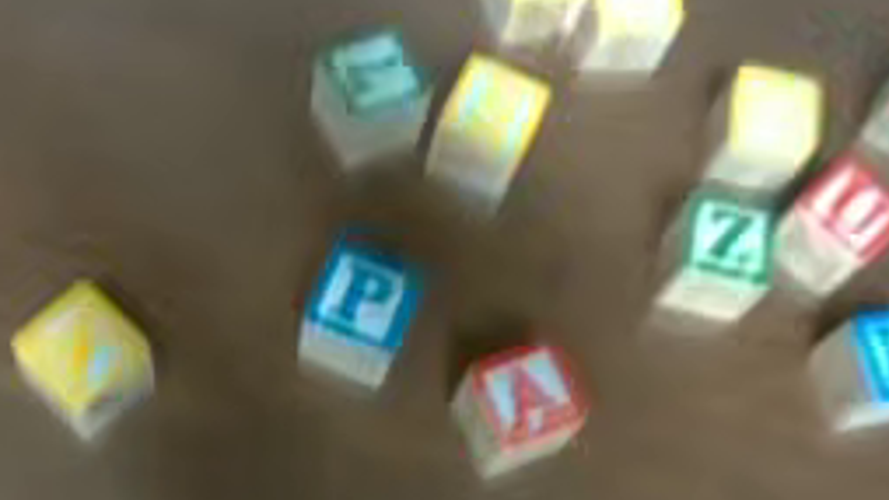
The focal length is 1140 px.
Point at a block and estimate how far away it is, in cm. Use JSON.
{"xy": [78, 347], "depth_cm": 33.8}
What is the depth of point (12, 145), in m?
0.391
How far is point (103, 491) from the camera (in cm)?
35.7
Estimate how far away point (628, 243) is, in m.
0.403
